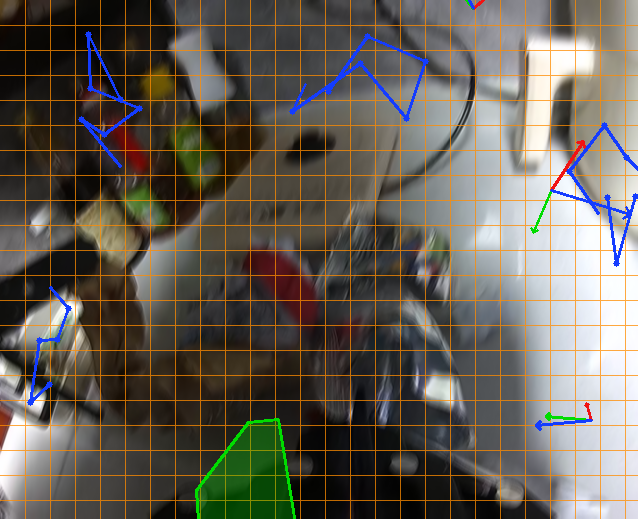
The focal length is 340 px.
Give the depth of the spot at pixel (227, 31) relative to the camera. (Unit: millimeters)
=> roughly 368 millimetres
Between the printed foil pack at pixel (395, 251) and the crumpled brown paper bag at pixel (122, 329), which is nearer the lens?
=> the crumpled brown paper bag
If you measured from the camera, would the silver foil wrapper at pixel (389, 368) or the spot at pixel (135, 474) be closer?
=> the silver foil wrapper at pixel (389, 368)
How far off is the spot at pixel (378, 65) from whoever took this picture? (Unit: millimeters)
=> roughly 362 millimetres
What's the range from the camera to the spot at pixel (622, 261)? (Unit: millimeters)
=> roughly 177 millimetres
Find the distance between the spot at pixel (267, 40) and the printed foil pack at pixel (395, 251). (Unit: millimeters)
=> roughly 344 millimetres
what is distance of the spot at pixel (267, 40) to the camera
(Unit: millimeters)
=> roughly 370 millimetres
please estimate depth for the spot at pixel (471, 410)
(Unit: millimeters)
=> roughly 155 millimetres
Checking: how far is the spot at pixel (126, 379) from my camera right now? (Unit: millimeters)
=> roughly 131 millimetres
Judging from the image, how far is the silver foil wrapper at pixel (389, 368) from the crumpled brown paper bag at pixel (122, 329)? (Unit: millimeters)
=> roughly 121 millimetres
